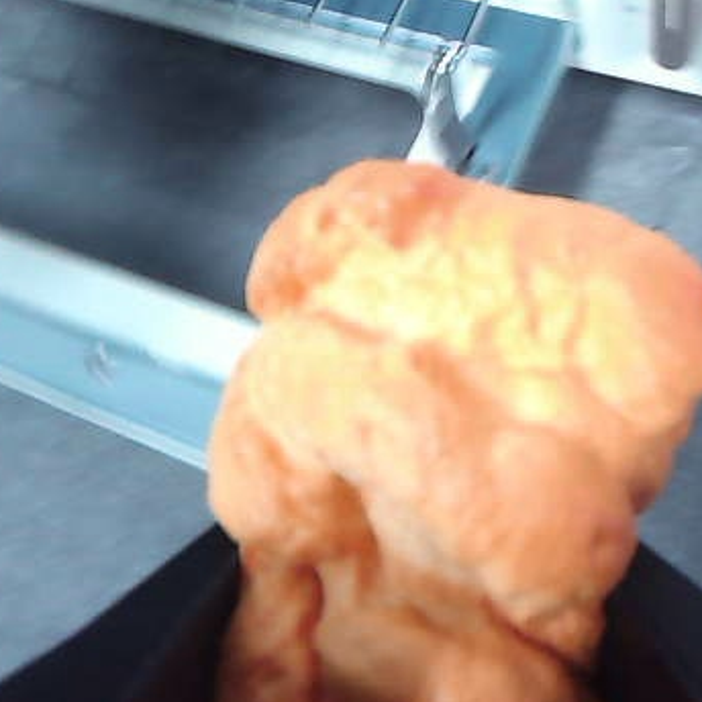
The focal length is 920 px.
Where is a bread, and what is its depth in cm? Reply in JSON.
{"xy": [456, 429], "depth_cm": 8.5}
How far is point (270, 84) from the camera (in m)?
0.35
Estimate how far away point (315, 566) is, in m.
0.09
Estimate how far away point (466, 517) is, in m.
0.08
